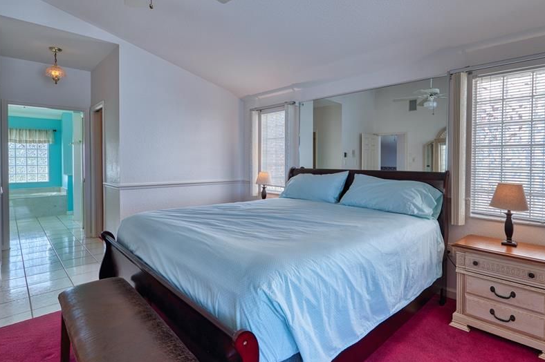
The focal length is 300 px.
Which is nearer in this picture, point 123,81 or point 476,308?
point 476,308

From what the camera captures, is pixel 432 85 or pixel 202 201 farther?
pixel 202 201

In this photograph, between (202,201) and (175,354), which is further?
(202,201)

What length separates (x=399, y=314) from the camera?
2.04 meters

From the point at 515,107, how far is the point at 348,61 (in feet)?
5.42

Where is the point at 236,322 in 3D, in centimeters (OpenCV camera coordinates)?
(-13, 54, 121)

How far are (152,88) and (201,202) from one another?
70.3 inches

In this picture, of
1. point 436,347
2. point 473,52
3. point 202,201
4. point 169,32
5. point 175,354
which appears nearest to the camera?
point 175,354

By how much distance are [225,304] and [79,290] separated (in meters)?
1.09

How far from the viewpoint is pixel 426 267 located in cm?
220

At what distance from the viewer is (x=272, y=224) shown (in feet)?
7.12

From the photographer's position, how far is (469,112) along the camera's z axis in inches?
97.9

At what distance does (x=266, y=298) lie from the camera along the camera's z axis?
4.05 feet

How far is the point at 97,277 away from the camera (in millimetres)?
3408

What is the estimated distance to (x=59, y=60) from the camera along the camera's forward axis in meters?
4.56

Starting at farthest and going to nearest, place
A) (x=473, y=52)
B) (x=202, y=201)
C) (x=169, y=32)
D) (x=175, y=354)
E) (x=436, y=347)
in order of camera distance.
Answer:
(x=202, y=201), (x=169, y=32), (x=473, y=52), (x=436, y=347), (x=175, y=354)

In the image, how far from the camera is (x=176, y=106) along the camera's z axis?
14.8 feet

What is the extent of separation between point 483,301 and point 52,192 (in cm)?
1000

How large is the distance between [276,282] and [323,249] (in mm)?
382

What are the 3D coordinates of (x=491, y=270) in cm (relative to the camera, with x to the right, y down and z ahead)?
(157, 64, 206)

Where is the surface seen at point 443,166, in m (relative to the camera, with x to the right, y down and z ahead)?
(1.60, -0.13, 2.68)

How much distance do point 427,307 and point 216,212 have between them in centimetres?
203

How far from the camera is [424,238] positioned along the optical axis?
2.22m
